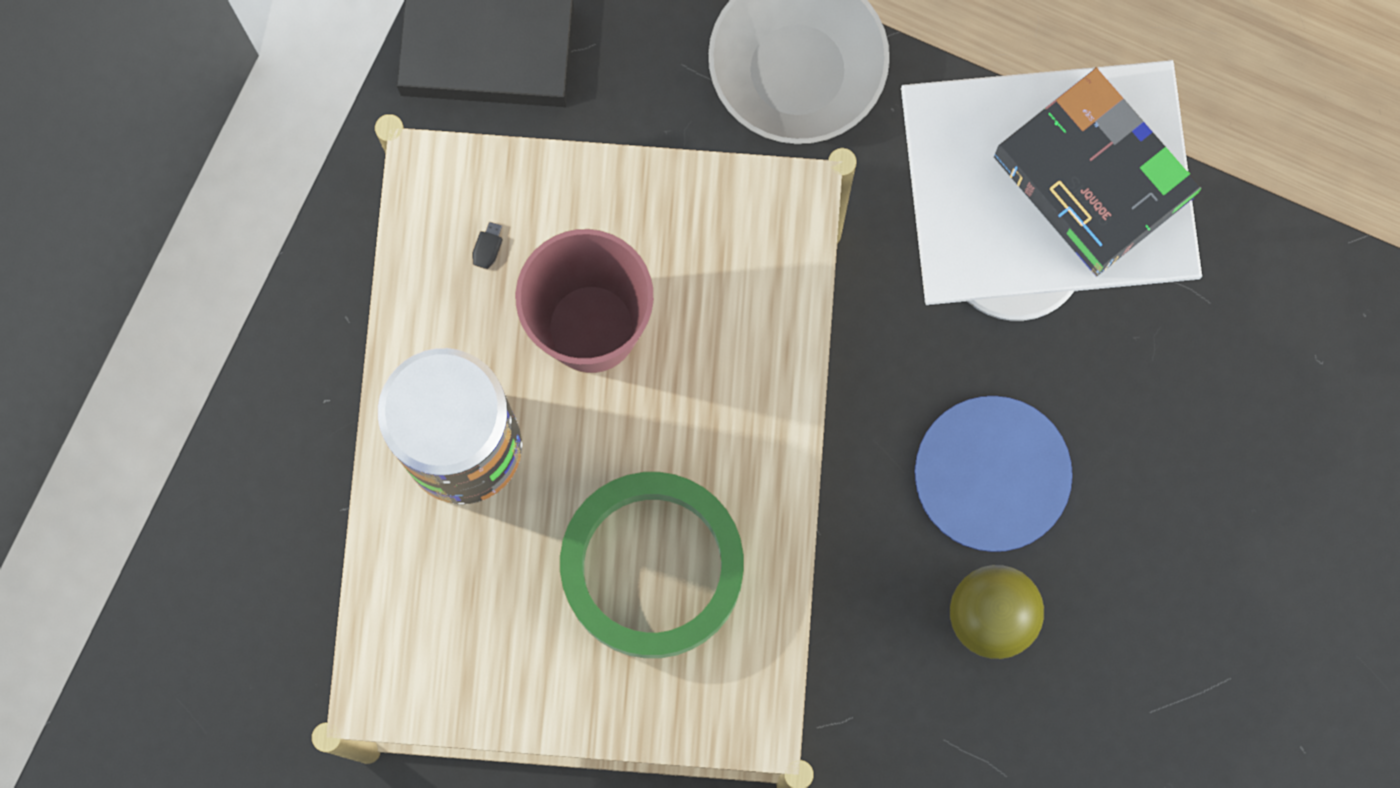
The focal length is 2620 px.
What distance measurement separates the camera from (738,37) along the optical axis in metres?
1.67

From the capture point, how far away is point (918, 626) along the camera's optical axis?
1619mm

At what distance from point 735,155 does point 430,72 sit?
0.863 ft

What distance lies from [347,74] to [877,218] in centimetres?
110.1

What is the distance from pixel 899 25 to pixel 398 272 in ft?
3.02

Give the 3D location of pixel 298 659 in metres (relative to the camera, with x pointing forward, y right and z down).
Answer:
(1.617, -0.248, 0.164)

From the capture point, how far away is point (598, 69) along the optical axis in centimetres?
168.3

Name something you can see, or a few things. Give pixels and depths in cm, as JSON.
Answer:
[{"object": "ball", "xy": [996, 612], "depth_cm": 156.4}, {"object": "coaster", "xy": [993, 474], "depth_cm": 163.2}]

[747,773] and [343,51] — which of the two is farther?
[343,51]

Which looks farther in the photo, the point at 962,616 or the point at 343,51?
the point at 343,51

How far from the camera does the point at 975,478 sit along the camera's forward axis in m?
1.63

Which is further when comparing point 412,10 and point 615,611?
point 412,10

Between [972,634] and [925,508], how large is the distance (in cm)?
9.5

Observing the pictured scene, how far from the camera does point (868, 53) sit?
1667 mm

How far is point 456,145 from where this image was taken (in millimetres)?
1492

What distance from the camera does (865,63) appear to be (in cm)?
166.8

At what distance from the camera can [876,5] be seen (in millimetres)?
2271

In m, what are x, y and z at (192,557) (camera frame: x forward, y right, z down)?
(1.629, -0.316, 0.102)
